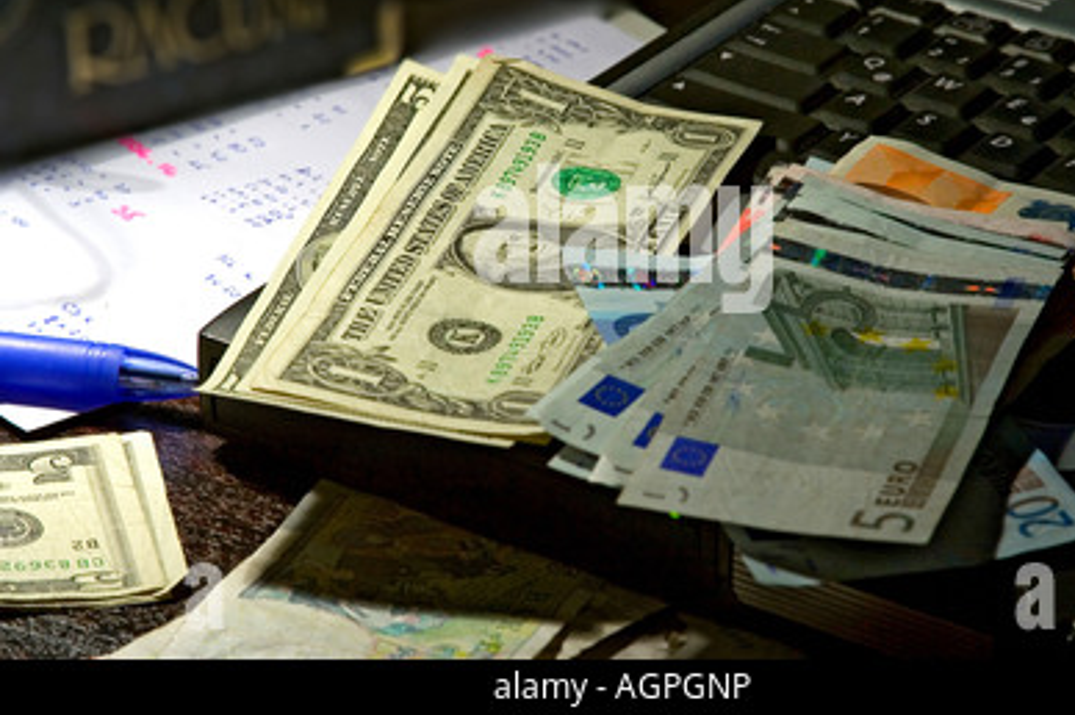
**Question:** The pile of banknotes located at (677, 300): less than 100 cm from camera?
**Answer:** Yep

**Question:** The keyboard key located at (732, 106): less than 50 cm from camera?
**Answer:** Nope

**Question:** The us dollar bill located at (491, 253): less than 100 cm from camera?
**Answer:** Yep

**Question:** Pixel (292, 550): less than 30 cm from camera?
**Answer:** Nope

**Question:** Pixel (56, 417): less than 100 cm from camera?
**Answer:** Yep

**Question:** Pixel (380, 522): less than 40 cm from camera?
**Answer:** Nope

